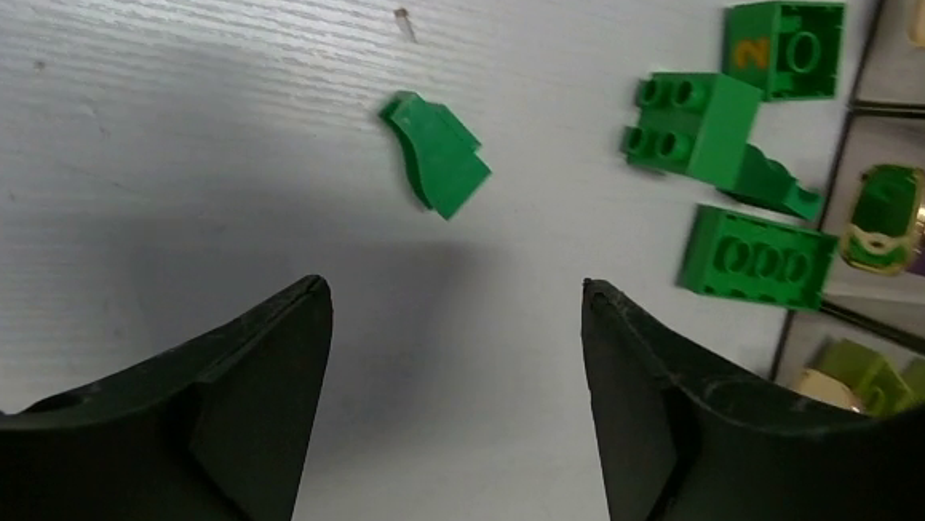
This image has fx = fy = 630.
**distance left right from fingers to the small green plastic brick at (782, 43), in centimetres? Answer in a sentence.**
Seen from the wrist camera, the small green plastic brick at (782, 43) is offset from the fingertips by 10.5 centimetres right.

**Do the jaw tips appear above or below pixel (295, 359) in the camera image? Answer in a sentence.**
In the camera image, the jaw tips are above pixel (295, 359).

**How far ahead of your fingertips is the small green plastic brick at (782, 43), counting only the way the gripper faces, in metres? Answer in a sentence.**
Only counting the approach direction, the small green plastic brick at (782, 43) is forward of the fingertip plane by 0.093 metres.

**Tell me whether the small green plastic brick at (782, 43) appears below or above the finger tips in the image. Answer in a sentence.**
The small green plastic brick at (782, 43) appears above the finger tips in the image.

